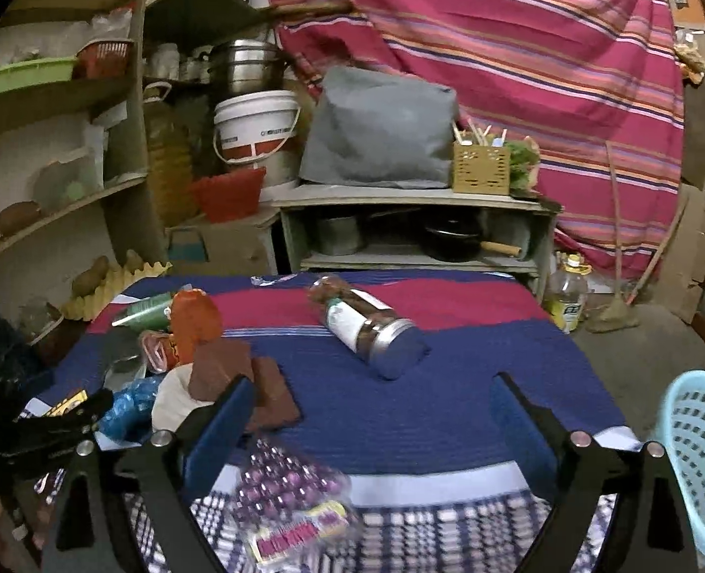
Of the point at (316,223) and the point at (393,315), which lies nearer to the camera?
the point at (393,315)

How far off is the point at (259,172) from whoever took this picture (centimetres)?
77.1 cm

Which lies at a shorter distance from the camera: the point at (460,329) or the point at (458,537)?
the point at (458,537)

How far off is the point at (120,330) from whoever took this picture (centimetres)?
29.3 cm

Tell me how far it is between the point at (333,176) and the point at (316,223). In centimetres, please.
15.9 cm

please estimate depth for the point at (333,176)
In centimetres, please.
91.4 cm

